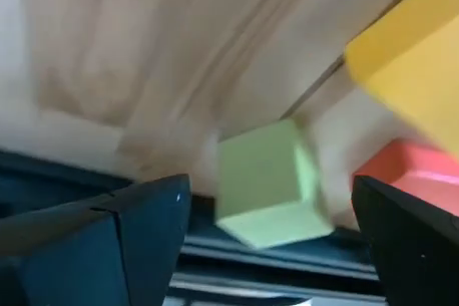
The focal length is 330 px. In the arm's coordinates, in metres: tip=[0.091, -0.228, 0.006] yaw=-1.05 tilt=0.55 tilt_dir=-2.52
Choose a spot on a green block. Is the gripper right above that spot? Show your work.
Green block: pixel (271, 184)
Spot straight below the gripper: (273, 191)
Offset right in the image ≈ -0.002 m
Offset up in the image ≈ 0.005 m
Image right, in the arm's axes = (cos(yaw), sin(yaw)) = (cos(-1.05), sin(-1.05)) = (0.498, -0.867)
Image up, in the arm's axes = (-sin(yaw), cos(yaw)) = (0.867, 0.498)
Move = offset right × image right + offset up × image up = -0.002 × (0.498, -0.867) + 0.005 × (0.867, 0.498) = (0.003, 0.004) m
Goal = tip + move = (0.091, -0.228) + (0.003, 0.004) = (0.094, -0.224) m
Length of the move = √(0.003² + 0.004²) = 0.005 m
Lined up (within 0.02 m)? 0.005 < 0.02, so yes
